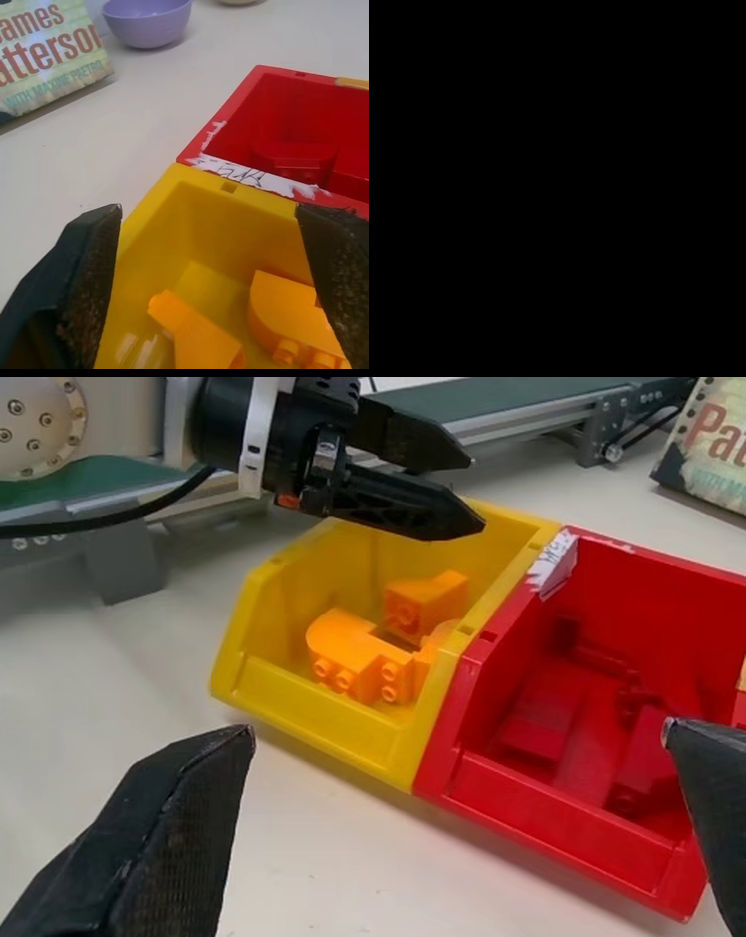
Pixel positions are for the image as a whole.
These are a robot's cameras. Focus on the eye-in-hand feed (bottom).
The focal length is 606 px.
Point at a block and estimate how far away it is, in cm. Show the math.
Position in the image: (428, 601)
Edge pixels: (382, 617), (470, 598)
Size in the image = √((470 − 382)² + (617 − 598)²) = 90 px
Actual size ≈ 5.6 cm
Distance from the camera = focal length × actual size / size in the image = 606 × 5.6 / 90 = 37.7 cm
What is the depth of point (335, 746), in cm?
27.5
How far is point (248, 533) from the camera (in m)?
0.47
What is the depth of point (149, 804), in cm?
7.1
